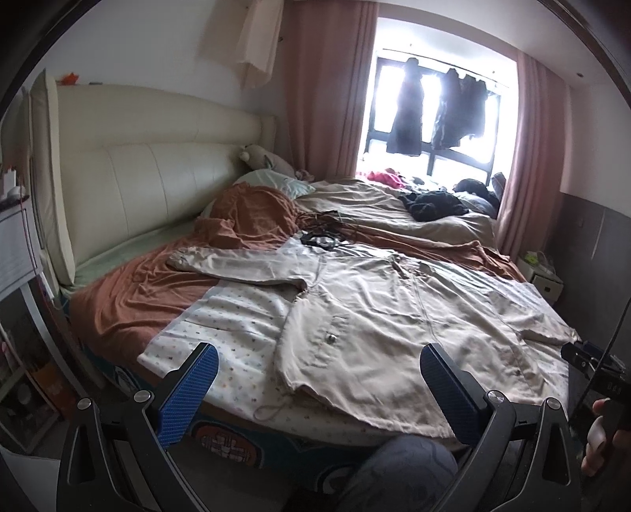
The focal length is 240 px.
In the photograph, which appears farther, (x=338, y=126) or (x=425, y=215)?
(x=338, y=126)

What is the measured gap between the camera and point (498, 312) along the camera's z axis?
0.663 meters

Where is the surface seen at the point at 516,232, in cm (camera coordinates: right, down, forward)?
(160.5, -33.3, 143.4)

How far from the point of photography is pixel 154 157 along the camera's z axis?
2.462ft

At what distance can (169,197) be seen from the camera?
86.9cm

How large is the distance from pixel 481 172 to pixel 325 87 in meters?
2.015

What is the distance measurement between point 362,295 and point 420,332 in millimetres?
201

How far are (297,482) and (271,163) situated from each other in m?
1.541

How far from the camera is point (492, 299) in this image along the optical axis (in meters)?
0.726

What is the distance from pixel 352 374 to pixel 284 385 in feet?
0.388

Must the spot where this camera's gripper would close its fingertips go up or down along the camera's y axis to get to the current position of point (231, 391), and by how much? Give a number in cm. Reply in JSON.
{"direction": "down", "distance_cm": 14.7}

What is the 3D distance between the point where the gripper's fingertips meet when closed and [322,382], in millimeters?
277

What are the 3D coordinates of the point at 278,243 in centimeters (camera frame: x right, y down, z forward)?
(-15.2, -12.4, 96.7)

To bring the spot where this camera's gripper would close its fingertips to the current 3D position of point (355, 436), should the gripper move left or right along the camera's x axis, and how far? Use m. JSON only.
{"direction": "right", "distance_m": 0.057}

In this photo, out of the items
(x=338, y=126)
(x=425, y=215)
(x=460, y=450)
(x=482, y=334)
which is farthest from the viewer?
(x=338, y=126)

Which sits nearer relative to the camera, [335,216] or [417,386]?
[417,386]

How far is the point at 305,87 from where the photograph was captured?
58.10 inches

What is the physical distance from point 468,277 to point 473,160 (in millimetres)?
2203

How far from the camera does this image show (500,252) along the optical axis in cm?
156.7

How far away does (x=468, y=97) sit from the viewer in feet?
4.724

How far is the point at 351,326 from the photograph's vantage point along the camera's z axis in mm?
511

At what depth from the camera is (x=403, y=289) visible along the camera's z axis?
0.727m

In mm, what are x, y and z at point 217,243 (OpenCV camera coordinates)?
(-364, -112, 840)

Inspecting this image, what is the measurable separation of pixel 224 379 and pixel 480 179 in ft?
10.048

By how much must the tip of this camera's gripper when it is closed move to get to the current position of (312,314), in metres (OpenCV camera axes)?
(-0.007, 0.059, 0.422)

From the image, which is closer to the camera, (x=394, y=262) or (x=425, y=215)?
(x=394, y=262)

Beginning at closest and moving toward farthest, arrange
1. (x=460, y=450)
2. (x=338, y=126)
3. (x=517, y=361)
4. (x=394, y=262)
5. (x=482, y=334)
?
1. (x=460, y=450)
2. (x=517, y=361)
3. (x=482, y=334)
4. (x=394, y=262)
5. (x=338, y=126)
